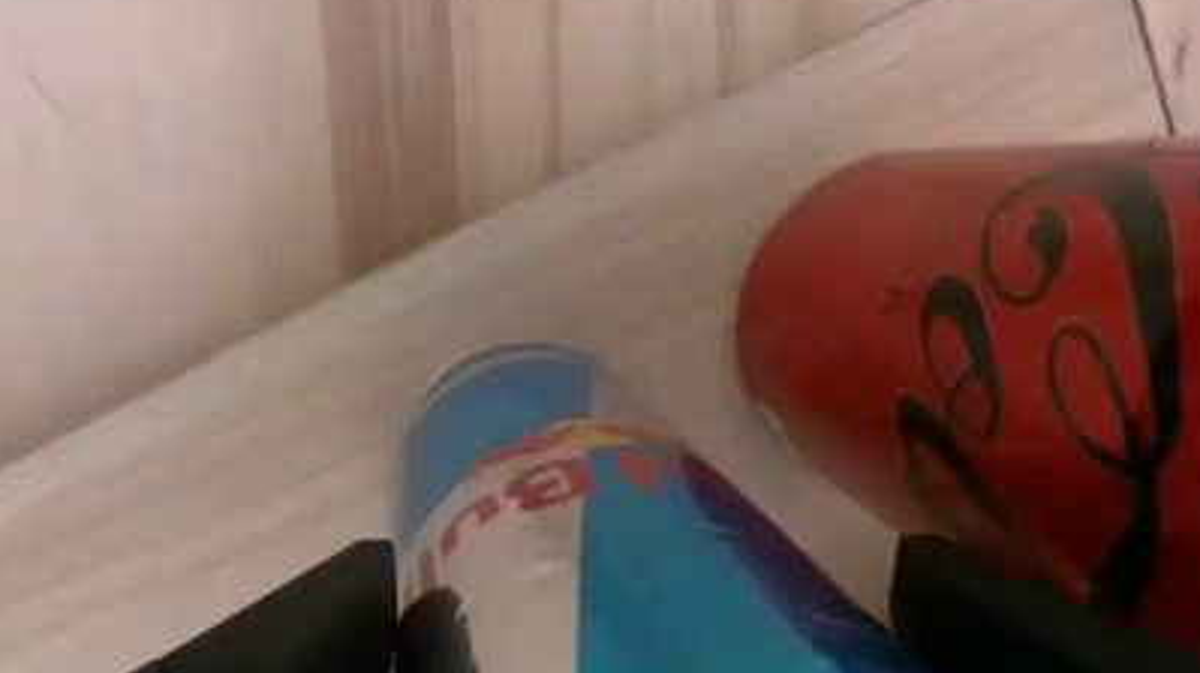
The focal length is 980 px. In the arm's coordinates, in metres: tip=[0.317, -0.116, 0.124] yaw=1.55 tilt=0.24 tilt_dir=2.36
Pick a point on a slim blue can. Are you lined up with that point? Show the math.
Slim blue can: pixel (663, 659)
Spot straight below the gripper: (659, 571)
Gap right in the image ≈ -0.008 m
Gap up in the image ≈ 0.005 m (measured in the arm's xy plane; from this camera angle, the point appears below the landing spot)
Image right, in the arm's axes = (cos(yaw), sin(yaw)) = (cos(1.55), sin(1.55)) = (0.021, 1.000)
Image up, in the arm's axes = (-sin(yaw), cos(yaw)) = (-1.000, 0.021)
Move = gap right * image right + gap up * image up = -0.008 * (0.021, 1.000) + 0.005 * (-1.000, 0.021) = (-0.005, -0.008) m
Goal = tip + move = (0.317, -0.116) + (-0.005, -0.008) = (0.312, -0.124) m
Distance to move = sqrt((-0.005)^2 + (-0.008)^2) = 0.009 m
Lined up (within 0.02 m)? 0.009 < 0.02, so yes
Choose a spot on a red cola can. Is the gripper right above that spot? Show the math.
Red cola can: pixel (1084, 401)
Spot straight below the gripper: (659, 571)
Gap right in the image ≈ 0.039 m
Gap up in the image ≈ 0.021 m
Image right, in the arm's axes = (cos(yaw), sin(yaw)) = (cos(1.55), sin(1.55)) = (0.021, 1.000)
Image up, in the arm's axes = (-sin(yaw), cos(yaw)) = (-1.000, 0.021)
Move = gap right * image right + gap up * image up = 0.039 * (0.021, 1.000) + 0.021 * (-1.000, 0.021) = (-0.020, 0.039) m
Goal = tip + move = (0.317, -0.116) + (-0.020, 0.039) = (0.297, -0.077) m
Distance to move = sqrt((-0.020)^2 + 0.039^2) = 0.044 m
Lined up (within 0.02 m)? 0.044 >= 0.02, so no
